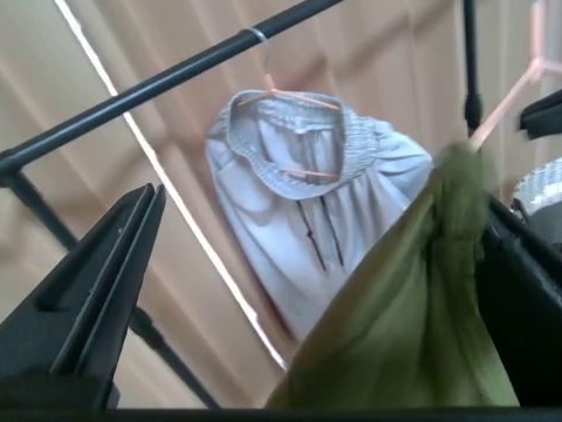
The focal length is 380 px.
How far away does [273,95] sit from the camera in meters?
0.425

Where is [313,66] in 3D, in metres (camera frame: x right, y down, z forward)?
(0.055, -0.245, 0.645)

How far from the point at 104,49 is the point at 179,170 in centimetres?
19.3

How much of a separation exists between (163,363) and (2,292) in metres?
0.331

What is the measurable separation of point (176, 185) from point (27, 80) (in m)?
0.235

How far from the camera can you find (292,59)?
62.4 centimetres

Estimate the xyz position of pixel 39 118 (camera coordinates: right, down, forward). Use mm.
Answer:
(-312, -119, 484)

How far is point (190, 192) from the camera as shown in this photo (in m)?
0.617

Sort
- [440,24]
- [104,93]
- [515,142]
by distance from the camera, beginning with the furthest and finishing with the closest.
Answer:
1. [515,142]
2. [440,24]
3. [104,93]

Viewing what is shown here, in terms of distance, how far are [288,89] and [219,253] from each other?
31.5cm

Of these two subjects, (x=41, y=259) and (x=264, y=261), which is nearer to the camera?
(x=41, y=259)

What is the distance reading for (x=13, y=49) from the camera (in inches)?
17.43

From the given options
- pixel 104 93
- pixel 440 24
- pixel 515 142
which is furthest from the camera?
pixel 515 142

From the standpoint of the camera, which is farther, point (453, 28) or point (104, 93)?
point (453, 28)

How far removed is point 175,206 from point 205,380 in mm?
445

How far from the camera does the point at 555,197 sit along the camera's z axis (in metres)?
0.918

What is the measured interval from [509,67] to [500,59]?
0.069 metres

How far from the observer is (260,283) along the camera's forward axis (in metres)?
0.797

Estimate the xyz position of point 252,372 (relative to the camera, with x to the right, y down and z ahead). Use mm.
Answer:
(-66, 377, 891)

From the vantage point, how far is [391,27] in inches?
26.87

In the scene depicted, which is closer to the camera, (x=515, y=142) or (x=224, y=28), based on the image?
(x=224, y=28)

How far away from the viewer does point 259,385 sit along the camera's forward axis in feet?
3.032

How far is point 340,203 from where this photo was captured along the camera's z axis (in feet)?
1.749
